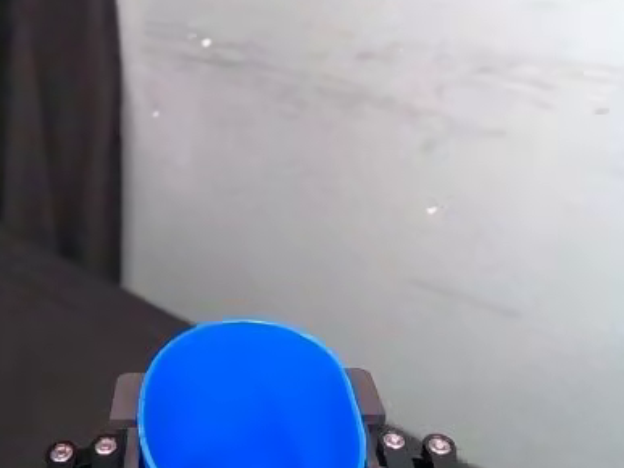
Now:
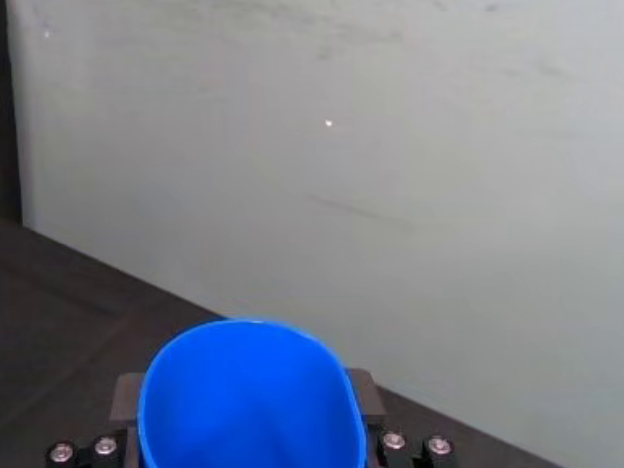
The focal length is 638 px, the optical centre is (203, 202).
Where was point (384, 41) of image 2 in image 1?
[490, 136]
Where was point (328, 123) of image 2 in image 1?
[429, 210]
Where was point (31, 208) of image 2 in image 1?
[129, 271]
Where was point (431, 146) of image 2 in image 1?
[536, 237]
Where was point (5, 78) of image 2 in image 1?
[116, 152]
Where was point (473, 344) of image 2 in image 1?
[577, 437]
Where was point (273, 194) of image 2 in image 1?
[372, 274]
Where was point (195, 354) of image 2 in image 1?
moved
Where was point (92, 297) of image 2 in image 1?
hidden
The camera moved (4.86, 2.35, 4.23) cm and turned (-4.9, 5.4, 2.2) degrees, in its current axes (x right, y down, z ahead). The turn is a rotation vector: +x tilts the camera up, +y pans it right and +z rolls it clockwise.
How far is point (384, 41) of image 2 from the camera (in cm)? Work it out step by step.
Match in image 1: (490, 136)
Lens distortion: small
Without the rotation = (490, 136) rotated by (4.9, -5.4, -2.2) degrees = (420, 74)
Parallax in x = 420 - 384 = 36 px
Pixels from centre = 420 - 203 = 217 px
Depth = (focal length * move right - pixels from centre * move ahead) / parallax = (638 * 4.86 - 217 * 4.23) / 36 = (3100.68 - 917.91) / 36 = 2182.77 / 36 = 60.6 cm
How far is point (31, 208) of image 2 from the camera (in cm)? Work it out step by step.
Match in image 1: (129, 271)
Lens distortion: small
Without the rotation = (129, 271) rotated by (4.9, -5.4, -2.2) degrees = (69, 221)
Parallax in x = 69 - 31 = 38 px
Pixels from centre = 69 - 203 = -134 px
Depth = (focal length * move right - pixels from centre * move ahead) / parallax = (638 * 4.86 - (-134) * 4.23) / 38 = (3100.68 - (-566.82)) / 38 = 3667.5 / 38 = 96.5 cm
